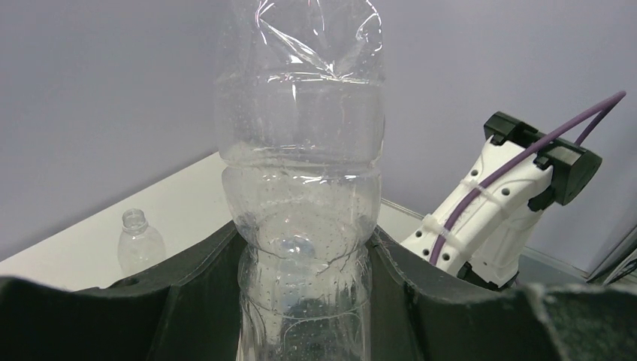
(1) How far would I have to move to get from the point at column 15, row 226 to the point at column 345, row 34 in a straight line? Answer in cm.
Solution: about 77.0 centimetres
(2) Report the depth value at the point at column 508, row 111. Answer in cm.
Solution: about 70.6 centimetres
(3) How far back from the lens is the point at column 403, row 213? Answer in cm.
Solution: about 87.2 centimetres
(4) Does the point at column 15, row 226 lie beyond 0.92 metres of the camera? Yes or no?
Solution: no
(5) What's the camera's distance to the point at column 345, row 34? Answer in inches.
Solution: about 4.0 inches
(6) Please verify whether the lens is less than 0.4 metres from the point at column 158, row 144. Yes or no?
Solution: no
